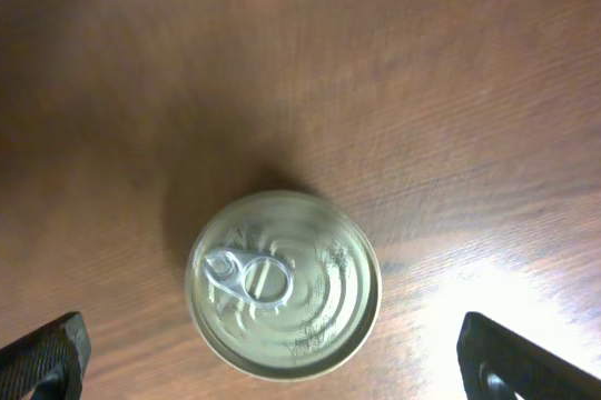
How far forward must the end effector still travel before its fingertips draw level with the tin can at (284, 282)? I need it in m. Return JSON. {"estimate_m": 0.047}
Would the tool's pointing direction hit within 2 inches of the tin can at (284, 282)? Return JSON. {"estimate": true}
